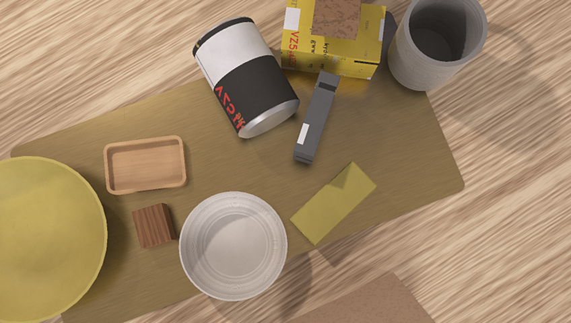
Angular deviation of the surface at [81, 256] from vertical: 59°
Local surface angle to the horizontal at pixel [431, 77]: 89°
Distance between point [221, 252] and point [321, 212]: 11.7 cm
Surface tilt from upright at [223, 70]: 60°
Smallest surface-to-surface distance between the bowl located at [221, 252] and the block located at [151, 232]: 1.0 cm
